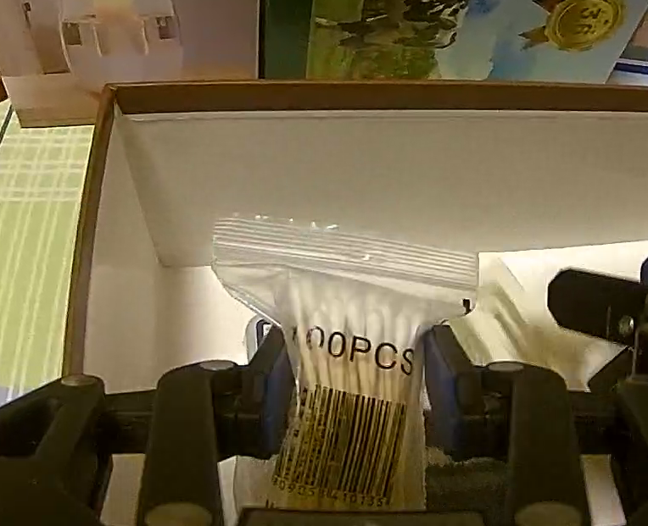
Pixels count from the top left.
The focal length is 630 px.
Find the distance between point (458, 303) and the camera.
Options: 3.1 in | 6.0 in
6.0 in
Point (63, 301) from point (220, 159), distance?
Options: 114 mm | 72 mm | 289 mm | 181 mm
114 mm
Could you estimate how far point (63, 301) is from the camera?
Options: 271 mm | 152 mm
271 mm
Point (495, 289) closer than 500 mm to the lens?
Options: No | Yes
Yes
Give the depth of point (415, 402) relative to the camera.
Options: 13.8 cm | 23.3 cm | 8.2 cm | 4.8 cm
13.8 cm
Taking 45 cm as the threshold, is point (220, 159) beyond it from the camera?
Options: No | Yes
No
